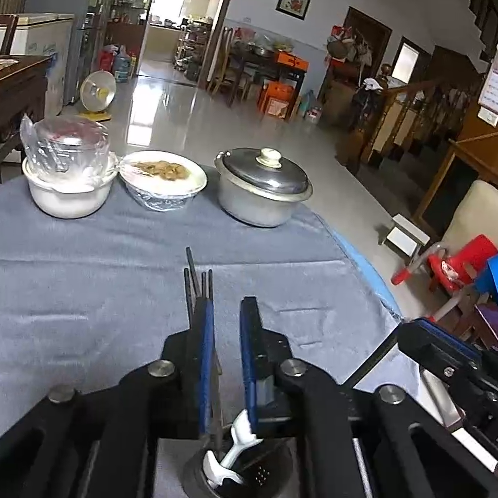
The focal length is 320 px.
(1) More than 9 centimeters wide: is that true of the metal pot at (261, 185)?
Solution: yep
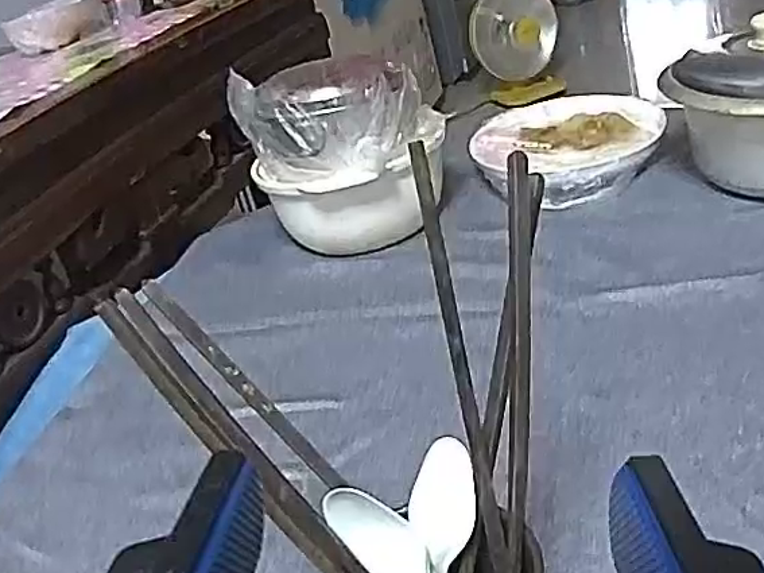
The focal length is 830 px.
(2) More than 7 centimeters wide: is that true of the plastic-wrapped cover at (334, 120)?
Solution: yep
